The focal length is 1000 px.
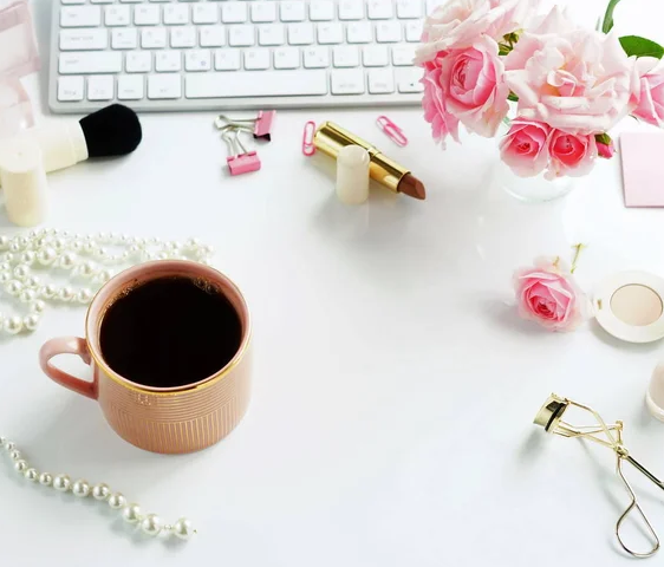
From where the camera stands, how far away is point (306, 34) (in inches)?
34.7

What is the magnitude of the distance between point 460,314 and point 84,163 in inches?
13.2

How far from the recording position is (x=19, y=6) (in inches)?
31.6

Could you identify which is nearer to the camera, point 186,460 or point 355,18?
point 186,460

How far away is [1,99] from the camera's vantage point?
0.84 meters

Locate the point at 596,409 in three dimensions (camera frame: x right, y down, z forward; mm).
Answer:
(186, 89, 709)

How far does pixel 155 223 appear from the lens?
0.80 metres

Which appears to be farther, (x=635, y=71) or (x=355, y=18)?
(x=355, y=18)

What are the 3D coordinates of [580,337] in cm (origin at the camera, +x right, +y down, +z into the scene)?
(19, 4, 75)

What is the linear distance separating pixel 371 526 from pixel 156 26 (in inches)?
18.9

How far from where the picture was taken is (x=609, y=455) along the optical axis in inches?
27.1

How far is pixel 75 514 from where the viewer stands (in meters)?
0.65

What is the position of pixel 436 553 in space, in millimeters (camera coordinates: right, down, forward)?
(67, 172, 640)

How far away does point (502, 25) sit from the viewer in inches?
28.6

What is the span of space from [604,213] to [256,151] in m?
0.29

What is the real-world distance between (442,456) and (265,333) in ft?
0.53

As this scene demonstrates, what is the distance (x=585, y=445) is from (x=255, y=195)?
12.9 inches

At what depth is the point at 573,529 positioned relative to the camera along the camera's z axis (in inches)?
25.8

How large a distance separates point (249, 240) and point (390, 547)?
275mm

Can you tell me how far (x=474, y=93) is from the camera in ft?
2.35

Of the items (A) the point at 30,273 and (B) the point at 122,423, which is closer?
(B) the point at 122,423
